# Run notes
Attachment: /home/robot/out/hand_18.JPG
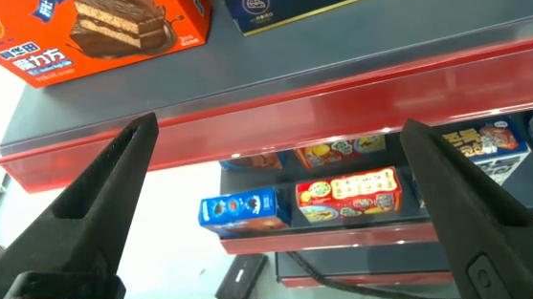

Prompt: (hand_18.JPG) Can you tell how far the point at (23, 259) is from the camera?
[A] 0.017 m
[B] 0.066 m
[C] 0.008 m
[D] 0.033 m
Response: [B]

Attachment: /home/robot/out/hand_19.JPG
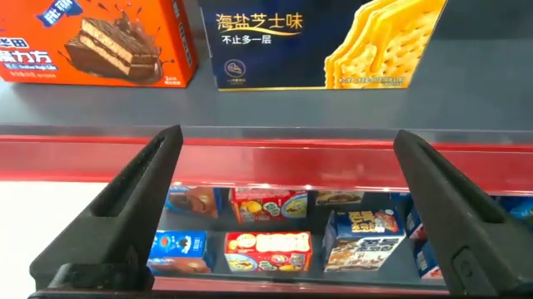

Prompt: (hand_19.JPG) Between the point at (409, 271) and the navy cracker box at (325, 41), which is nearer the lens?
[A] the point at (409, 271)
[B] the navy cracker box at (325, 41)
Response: [B]

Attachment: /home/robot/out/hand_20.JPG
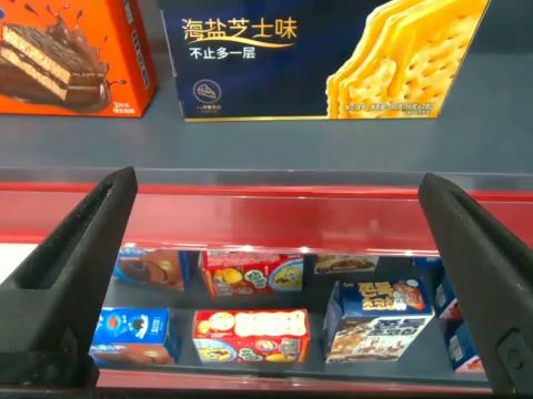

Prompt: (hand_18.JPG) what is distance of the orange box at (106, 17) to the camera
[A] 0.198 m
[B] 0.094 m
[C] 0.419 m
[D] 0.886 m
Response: [A]

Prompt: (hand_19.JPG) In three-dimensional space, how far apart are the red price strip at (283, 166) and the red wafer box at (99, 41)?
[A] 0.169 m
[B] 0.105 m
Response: [A]

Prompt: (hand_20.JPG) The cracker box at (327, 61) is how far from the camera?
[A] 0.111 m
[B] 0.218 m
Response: [B]

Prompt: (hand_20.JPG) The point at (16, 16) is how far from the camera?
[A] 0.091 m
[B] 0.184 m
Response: [B]

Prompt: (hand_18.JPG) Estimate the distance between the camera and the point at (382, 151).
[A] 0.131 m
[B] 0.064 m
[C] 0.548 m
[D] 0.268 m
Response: [C]

